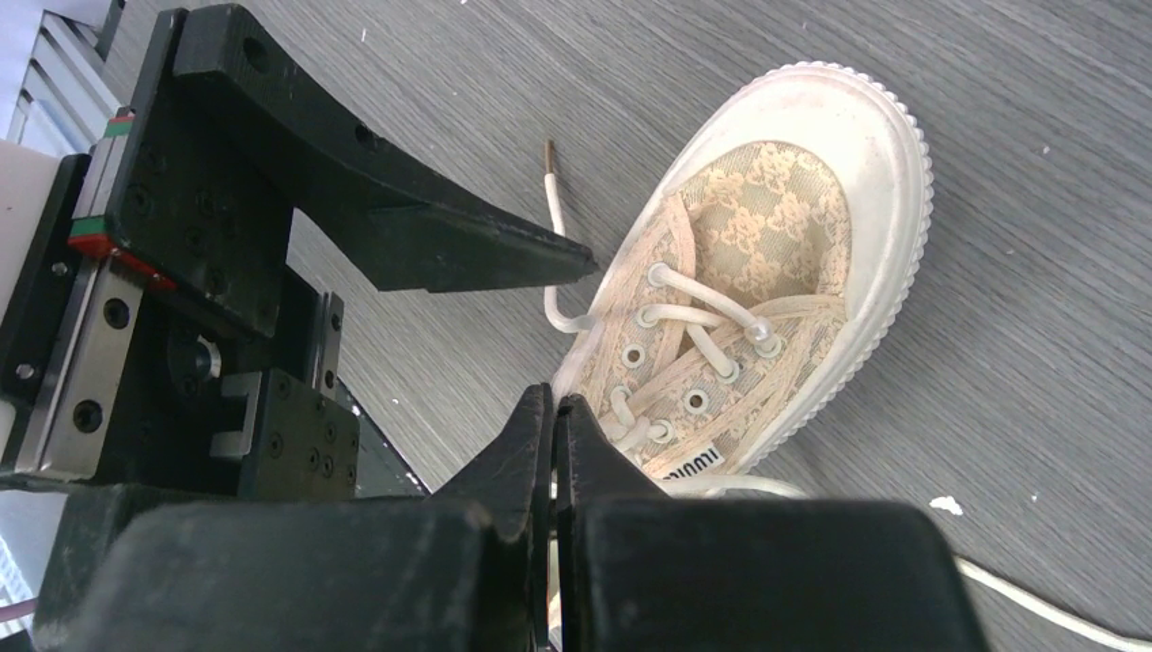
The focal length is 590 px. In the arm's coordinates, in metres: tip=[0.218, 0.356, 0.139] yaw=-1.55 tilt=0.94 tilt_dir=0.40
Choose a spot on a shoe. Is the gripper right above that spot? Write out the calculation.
Shoe: pixel (734, 325)
Where the gripper would land: (640, 380)
Offset right in the image ≈ 0.029 m
Offset up in the image ≈ 0.019 m
Image right, in the arm's axes = (cos(yaw), sin(yaw)) = (cos(-1.55), sin(-1.55)) = (0.021, -1.000)
Image up, in the arm's axes = (-sin(yaw), cos(yaw)) = (1.000, 0.021)
Move = offset right × image right + offset up × image up = 0.029 × (0.021, -1.000) + 0.019 × (1.000, 0.021) = (0.020, -0.029) m
Goal = tip + move = (0.218, 0.356) + (0.020, -0.029) = (0.238, 0.327) m
Distance to move = √(0.020² + (-0.029)²) = 0.035 m
Lined up (within 0.02 m)? 0.035 ≥ 0.02, so no
